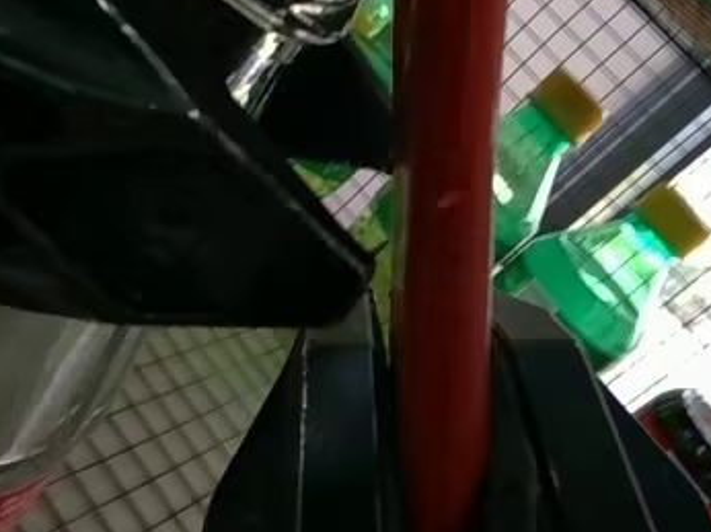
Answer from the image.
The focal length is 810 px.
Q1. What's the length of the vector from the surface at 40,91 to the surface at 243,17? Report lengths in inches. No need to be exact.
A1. 1in.

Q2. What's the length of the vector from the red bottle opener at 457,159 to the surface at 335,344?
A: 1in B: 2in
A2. A: 1in

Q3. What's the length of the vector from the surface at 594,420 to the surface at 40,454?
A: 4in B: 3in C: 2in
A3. B: 3in

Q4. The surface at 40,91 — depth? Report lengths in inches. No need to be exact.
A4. 2in.

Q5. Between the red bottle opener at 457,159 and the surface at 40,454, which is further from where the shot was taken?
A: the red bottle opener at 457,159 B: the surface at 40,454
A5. B: the surface at 40,454

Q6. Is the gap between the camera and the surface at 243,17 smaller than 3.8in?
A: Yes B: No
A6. A: Yes

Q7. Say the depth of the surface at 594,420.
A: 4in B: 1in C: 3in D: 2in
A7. C: 3in

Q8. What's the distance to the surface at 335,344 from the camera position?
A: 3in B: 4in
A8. A: 3in

